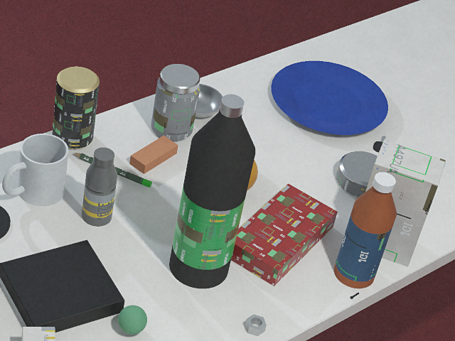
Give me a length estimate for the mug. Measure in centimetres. Approximately 11 cm
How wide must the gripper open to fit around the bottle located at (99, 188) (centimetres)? Approximately 5 cm
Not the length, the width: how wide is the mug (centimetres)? Approximately 8 cm
